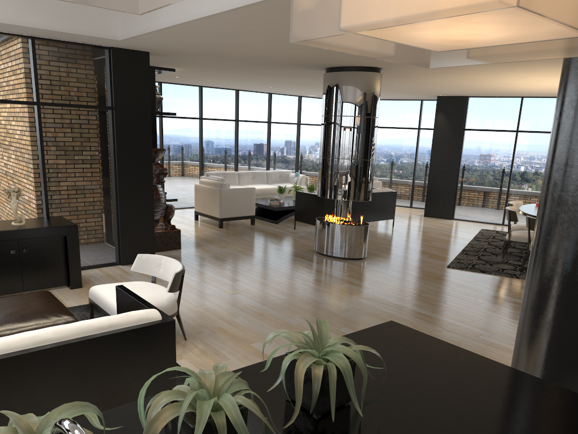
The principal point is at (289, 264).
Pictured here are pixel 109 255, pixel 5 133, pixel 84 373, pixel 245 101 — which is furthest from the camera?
pixel 245 101

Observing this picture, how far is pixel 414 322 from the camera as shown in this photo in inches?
201

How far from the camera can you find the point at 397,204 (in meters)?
13.5

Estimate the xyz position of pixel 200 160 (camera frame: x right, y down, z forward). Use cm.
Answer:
(-208, -244, 1164)

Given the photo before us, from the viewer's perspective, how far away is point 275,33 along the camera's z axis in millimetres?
4735

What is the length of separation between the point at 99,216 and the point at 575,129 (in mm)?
5613

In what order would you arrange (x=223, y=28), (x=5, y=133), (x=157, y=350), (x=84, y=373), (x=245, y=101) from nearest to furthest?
(x=84, y=373) < (x=157, y=350) < (x=223, y=28) < (x=5, y=133) < (x=245, y=101)

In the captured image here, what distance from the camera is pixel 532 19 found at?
96 cm

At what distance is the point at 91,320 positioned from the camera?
2.73 m

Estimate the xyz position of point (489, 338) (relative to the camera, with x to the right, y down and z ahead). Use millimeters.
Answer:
(1921, 709, 4783)

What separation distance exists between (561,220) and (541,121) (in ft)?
30.4

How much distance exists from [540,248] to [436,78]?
6.05m

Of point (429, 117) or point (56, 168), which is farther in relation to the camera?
point (429, 117)

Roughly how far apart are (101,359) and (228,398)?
1806mm

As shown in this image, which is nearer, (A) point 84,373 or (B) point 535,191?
(A) point 84,373

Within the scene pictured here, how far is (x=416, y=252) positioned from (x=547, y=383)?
6.65m

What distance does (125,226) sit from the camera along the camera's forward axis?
6.63 metres

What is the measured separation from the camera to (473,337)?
4.80 metres

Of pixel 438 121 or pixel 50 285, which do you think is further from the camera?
pixel 438 121

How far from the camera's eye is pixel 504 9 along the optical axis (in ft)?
2.94

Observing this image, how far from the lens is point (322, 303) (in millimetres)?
5564

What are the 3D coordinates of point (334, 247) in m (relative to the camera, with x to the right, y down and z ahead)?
(0.69, -0.26, 7.54)

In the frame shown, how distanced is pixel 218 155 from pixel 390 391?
36.0ft
